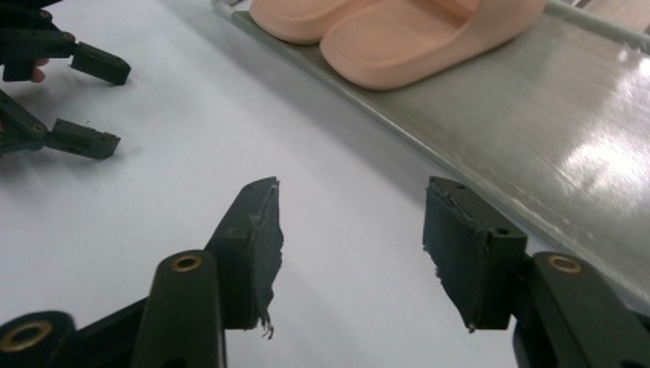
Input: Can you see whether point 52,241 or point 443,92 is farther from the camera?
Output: point 443,92
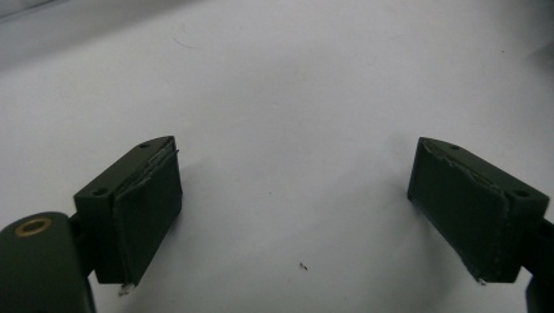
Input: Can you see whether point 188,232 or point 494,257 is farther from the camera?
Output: point 188,232
